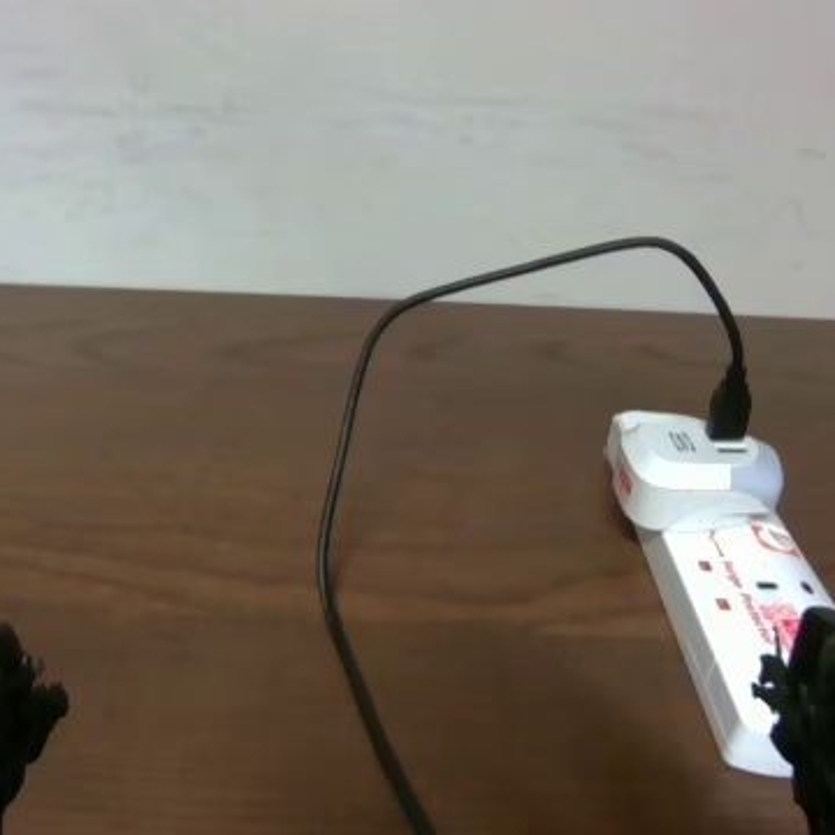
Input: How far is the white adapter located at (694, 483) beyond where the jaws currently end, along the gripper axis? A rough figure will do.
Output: Close to 0.22 m.
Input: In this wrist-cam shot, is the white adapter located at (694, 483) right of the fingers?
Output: Yes
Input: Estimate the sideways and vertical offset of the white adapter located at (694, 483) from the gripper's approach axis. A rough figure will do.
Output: Go 0.13 m right and 0.09 m down.
